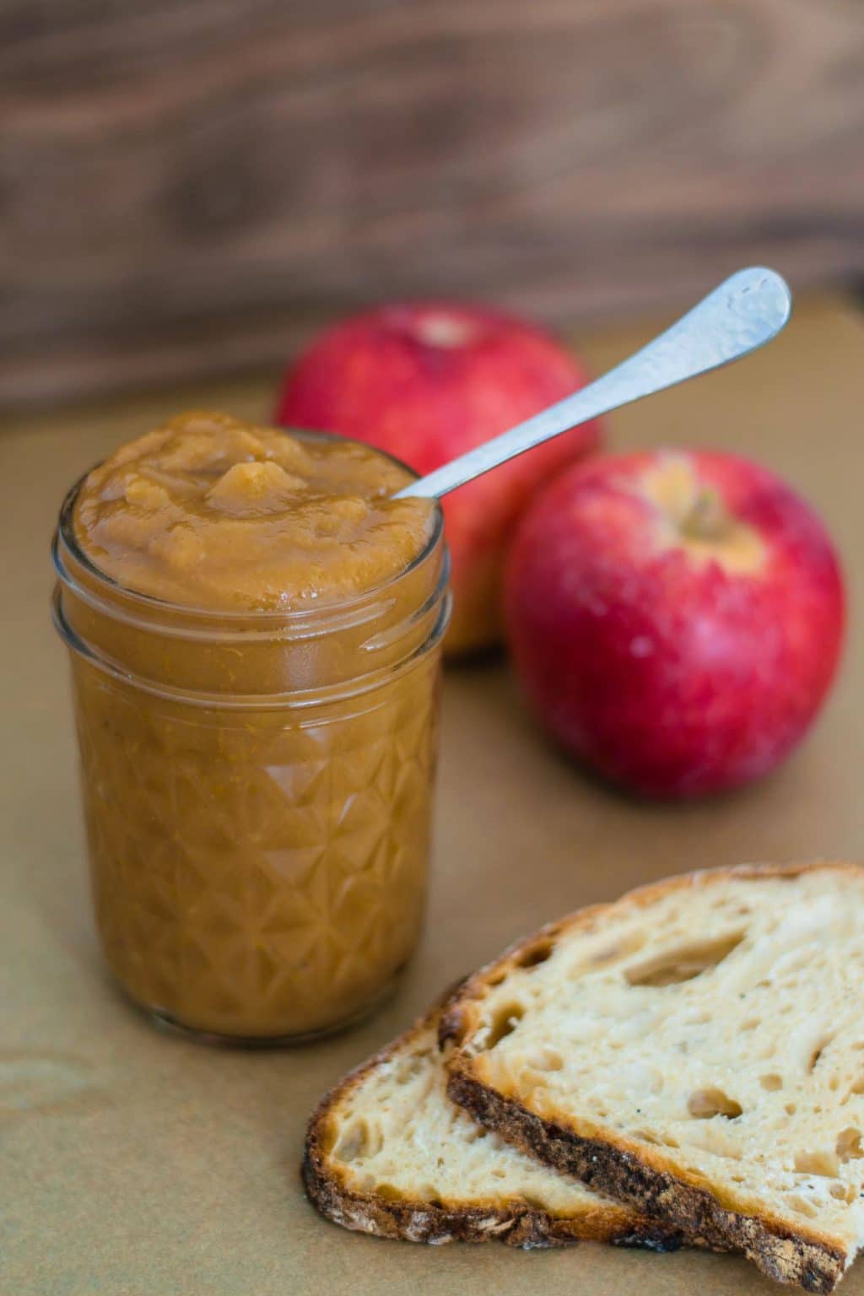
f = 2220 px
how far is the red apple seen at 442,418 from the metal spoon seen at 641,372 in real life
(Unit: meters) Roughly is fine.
roughly 0.11 m
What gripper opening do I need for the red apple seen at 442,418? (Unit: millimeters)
Looks like 80 mm.
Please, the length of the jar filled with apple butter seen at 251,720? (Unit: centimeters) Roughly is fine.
I'd guess 11 cm.
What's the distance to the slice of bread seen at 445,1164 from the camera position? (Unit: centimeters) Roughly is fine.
It's about 38 cm away.
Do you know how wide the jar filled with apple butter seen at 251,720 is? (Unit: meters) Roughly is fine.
I'd estimate 0.06 m.
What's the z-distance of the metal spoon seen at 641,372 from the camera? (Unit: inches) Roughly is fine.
That's 16 in.
